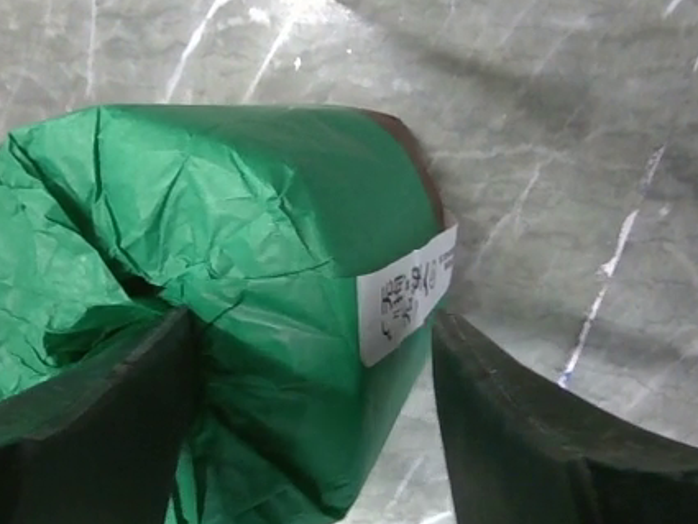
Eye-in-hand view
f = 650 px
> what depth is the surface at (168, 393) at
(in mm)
around 127 millimetres
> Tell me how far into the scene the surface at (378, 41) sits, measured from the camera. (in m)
around 0.222 metres
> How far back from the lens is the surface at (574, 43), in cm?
around 20.3 centimetres
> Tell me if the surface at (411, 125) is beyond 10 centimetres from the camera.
yes
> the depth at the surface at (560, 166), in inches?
around 8.3 inches
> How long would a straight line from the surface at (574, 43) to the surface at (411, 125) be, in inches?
around 2.3 inches
